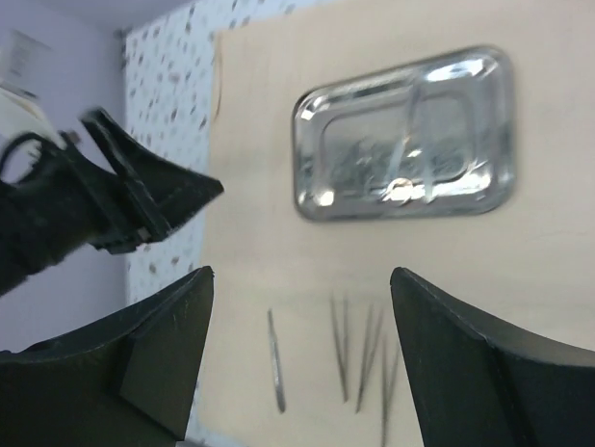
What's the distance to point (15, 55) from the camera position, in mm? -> approx. 241 mm
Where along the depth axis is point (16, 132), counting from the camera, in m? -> approx. 0.271 m
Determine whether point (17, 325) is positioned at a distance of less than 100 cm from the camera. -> yes
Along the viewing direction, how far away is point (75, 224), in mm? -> approx. 255 mm
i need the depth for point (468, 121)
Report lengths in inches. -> approx. 14.8 in
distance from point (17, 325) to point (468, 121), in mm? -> approx. 711 mm
